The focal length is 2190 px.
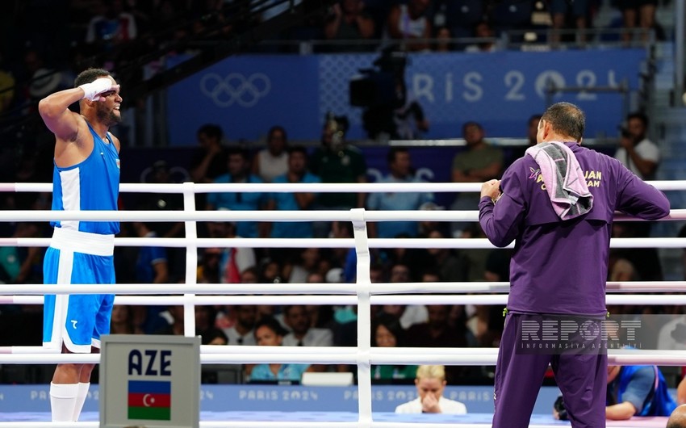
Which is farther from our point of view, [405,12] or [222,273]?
[405,12]

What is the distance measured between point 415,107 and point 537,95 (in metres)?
1.25

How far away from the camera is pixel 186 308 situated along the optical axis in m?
11.2

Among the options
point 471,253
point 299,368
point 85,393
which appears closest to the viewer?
point 85,393

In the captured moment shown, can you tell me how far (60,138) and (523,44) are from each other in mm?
13179

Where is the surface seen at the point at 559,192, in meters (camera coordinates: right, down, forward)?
(0.79, -0.08, 8.01)

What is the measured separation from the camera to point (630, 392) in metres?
12.7

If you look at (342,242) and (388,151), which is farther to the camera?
(388,151)

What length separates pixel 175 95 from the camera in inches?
925

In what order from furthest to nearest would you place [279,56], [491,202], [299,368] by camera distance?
[279,56] → [299,368] → [491,202]

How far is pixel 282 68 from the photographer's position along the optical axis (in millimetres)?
22844

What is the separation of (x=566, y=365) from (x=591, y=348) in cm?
11

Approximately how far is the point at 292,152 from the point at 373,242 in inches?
457

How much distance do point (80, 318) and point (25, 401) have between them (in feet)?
13.2

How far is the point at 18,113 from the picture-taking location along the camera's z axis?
23406mm

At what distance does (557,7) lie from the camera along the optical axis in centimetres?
2384

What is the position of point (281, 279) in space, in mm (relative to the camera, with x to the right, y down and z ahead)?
(-550, 586, 19547)

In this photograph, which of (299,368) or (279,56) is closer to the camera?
(299,368)

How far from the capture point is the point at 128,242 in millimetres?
11664

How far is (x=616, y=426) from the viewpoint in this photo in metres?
9.09

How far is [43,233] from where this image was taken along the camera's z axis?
67.1 ft

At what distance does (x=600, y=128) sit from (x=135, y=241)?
11.0m

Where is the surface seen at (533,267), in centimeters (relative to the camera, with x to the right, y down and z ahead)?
(71, 20, 817)
